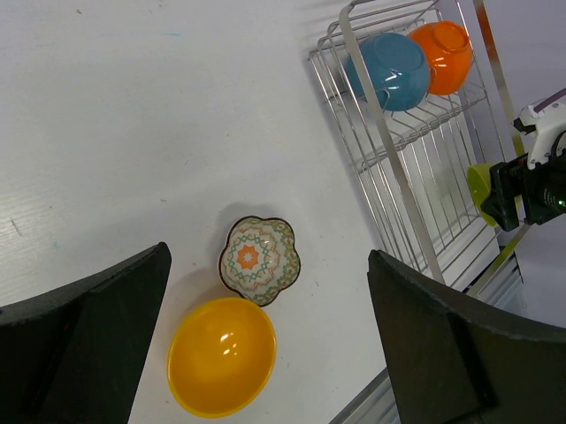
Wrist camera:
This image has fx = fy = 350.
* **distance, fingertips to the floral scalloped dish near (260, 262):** 26 centimeters.
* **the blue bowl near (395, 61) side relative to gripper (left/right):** Right.
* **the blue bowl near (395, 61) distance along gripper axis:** 33 centimeters.
